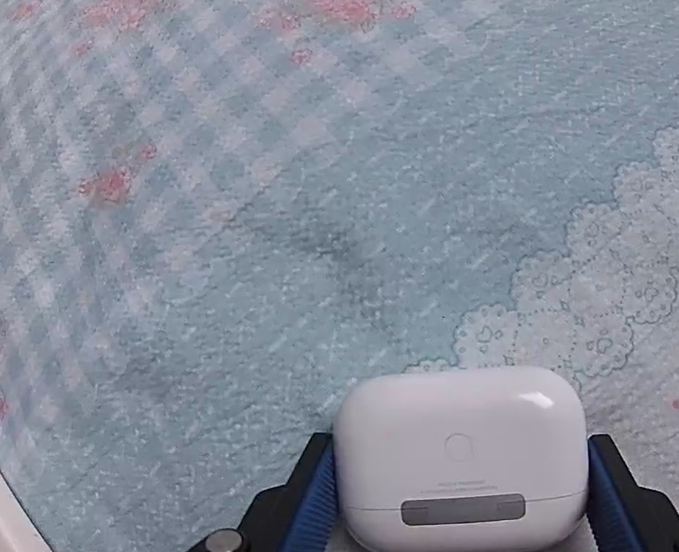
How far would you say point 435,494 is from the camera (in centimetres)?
9.5

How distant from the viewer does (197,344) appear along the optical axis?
0.458 ft

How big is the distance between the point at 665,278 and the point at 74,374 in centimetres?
18.7

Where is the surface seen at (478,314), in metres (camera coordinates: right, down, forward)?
(0.036, 0.010, 0.124)

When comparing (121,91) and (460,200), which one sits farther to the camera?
(121,91)

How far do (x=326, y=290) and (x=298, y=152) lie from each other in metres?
0.043

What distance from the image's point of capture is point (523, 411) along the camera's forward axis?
0.096 metres

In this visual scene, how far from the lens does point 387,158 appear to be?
139mm

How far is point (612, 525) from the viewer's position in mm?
74

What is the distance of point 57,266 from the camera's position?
158 mm

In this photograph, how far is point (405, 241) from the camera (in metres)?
0.133

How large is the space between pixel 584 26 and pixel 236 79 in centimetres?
11.9

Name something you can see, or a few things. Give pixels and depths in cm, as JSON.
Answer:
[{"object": "blue checked cloth", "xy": [377, 94], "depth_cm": 14.5}, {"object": "white earbud case", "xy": [458, 423], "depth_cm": 9.8}]

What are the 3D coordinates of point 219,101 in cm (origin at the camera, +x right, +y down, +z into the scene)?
(-4.3, -5.8, 15.7)

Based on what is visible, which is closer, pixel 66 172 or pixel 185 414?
pixel 185 414

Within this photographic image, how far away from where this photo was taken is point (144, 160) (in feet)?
0.520

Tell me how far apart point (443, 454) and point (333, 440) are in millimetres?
26
